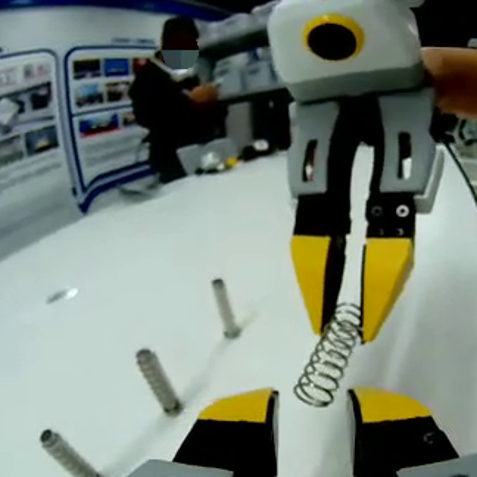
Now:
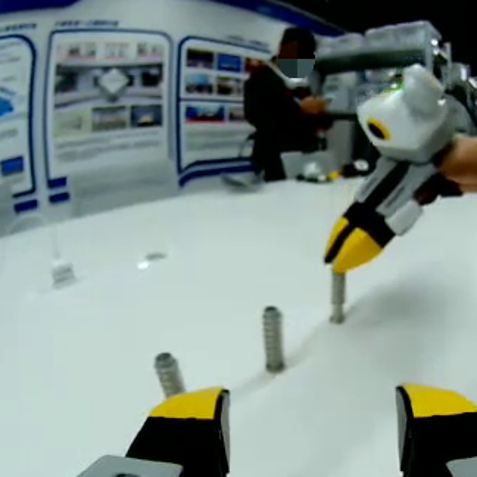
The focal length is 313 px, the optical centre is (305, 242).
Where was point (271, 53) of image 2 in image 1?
[156, 49]
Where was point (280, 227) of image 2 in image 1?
[176, 232]
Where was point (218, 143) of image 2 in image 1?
[116, 152]
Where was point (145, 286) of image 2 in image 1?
[47, 335]
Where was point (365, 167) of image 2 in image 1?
[266, 146]
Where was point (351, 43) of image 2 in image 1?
[238, 24]
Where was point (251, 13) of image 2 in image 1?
[134, 12]
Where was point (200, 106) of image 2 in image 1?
[93, 118]
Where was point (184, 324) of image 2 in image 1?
[84, 373]
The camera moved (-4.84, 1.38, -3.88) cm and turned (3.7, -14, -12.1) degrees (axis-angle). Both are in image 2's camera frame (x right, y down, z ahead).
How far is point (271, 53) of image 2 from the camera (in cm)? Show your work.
In image 1: (156, 49)
Lens distortion: too large to triangulate
Estimated depth ≈ 257.0 cm
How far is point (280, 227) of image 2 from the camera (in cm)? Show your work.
In image 1: (176, 232)
Lens distortion: too large to triangulate
Estimated depth ≈ 67.3 cm
